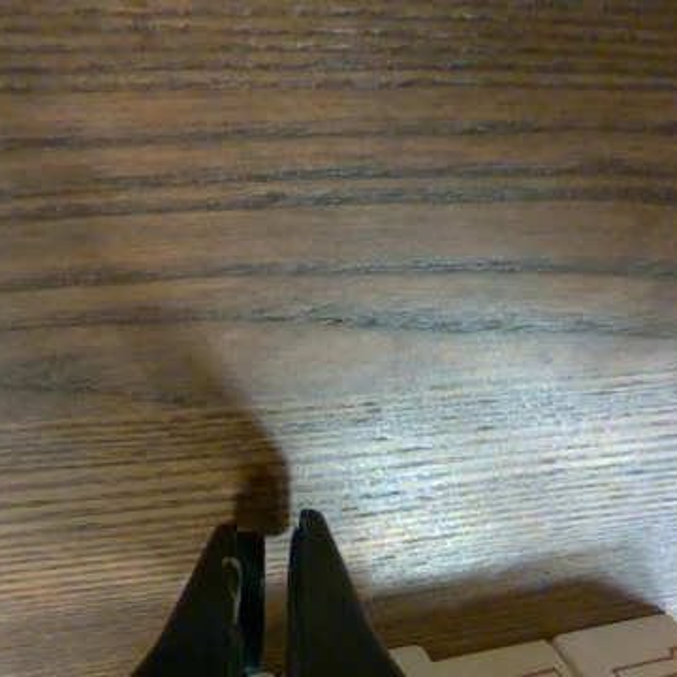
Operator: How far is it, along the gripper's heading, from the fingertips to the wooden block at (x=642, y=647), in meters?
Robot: About 0.015 meters
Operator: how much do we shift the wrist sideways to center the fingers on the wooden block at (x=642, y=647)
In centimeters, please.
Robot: Right by 8.2 centimeters
